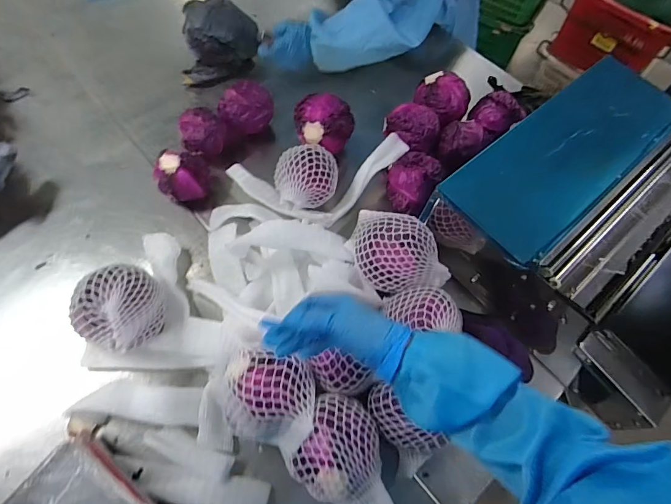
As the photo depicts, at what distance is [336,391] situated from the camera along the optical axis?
53.3 centimetres

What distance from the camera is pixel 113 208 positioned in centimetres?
73.0

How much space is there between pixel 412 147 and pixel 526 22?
1.850 metres

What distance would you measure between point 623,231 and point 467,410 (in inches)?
16.49

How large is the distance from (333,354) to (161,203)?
1.495ft

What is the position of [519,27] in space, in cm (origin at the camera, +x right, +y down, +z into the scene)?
(96.5, -117.5, 210.6)

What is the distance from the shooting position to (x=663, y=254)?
66.6 cm

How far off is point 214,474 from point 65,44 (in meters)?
1.032

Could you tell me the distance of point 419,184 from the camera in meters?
0.692

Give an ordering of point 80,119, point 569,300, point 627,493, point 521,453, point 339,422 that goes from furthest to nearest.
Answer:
point 80,119, point 569,300, point 339,422, point 521,453, point 627,493

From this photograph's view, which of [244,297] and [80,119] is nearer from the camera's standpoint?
[244,297]

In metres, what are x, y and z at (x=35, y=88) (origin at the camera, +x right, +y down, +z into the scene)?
(-0.658, -0.359, 0.855)

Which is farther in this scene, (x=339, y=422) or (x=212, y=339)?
(x=212, y=339)

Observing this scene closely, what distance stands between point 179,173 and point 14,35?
685 millimetres

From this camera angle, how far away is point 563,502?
31.2 cm

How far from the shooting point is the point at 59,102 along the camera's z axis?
844 mm

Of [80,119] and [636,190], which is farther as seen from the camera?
[80,119]

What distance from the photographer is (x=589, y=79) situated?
0.713 m

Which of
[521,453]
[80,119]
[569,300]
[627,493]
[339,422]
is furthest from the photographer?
[80,119]

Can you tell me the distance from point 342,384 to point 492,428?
0.215 m

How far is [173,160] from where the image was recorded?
0.684 m

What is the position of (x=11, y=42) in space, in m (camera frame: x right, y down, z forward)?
(-0.772, -0.500, 0.929)

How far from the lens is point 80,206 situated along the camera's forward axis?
2.378 feet
